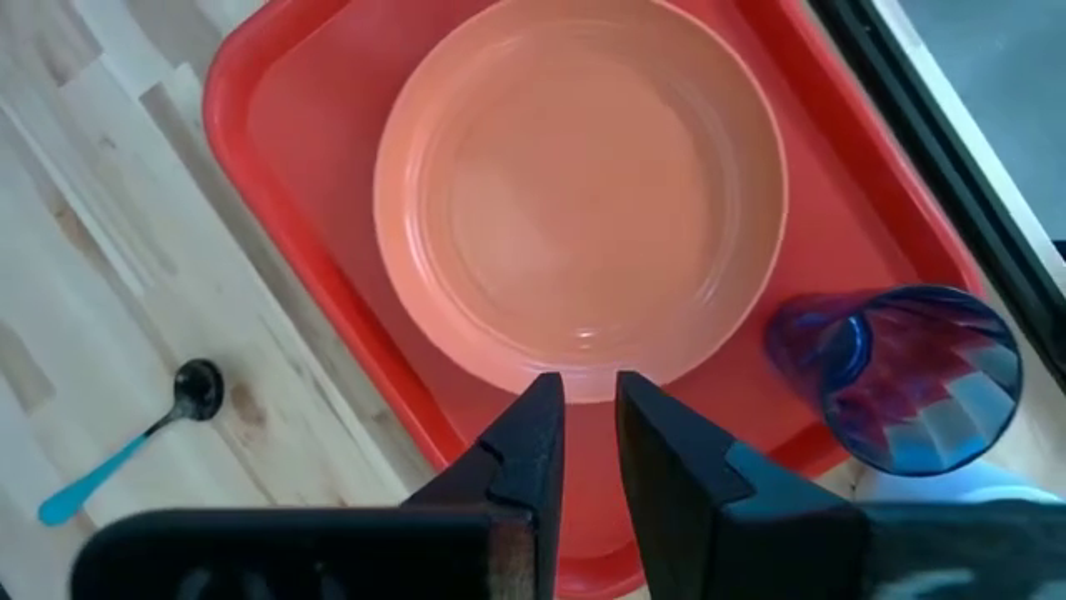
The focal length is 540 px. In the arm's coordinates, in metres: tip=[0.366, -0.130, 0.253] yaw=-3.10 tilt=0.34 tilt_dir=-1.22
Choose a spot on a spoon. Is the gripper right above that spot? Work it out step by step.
Spoon: pixel (197, 377)
Where the gripper would land: (599, 314)
Gap right in the image ≈ -0.275 m
Gap up in the image ≈ -0.045 m
Image right, in the arm's axes = (cos(yaw), sin(yaw)) = (cos(-3.10), sin(-3.10)) = (-0.999, -0.042)
Image up, in the arm's axes = (-sin(yaw), cos(yaw)) = (0.042, -0.999)
Move = gap right · image right + gap up · image up = -0.275 · (-0.999, -0.042) + (-0.045) · (0.042, -0.999) = (0.273, 0.057) m
Target = tip + move = (0.366, -0.130) + (0.273, 0.057) = (0.639, -0.073) m
Length of the move = √(0.273² + 0.057²) = 0.279 m
Lined up (within 0.02 m)? 0.279 ≥ 0.02, so no
